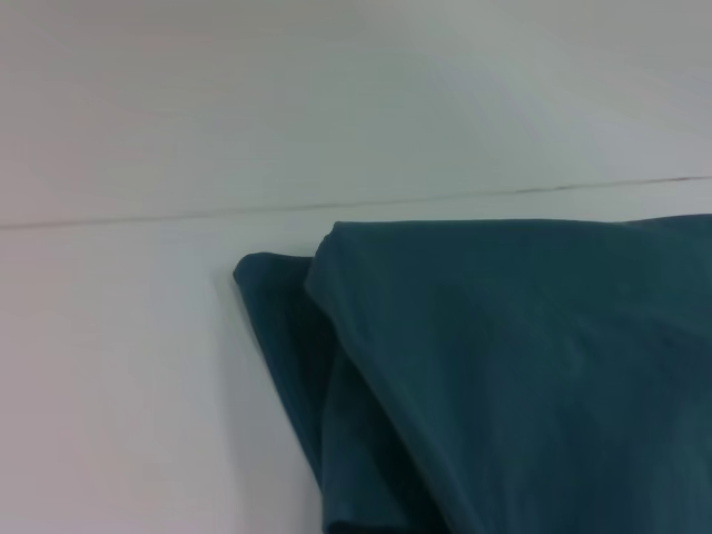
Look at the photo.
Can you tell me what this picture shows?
A folded piece of dark teal cloth lies on or against a plain whitish surface with a thin line running across it.
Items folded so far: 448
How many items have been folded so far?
So far, 448 items have been folded.
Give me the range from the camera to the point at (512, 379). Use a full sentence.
The camera depth at the point at (512, 379) is 263mm.
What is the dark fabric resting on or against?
A plain whitish surface
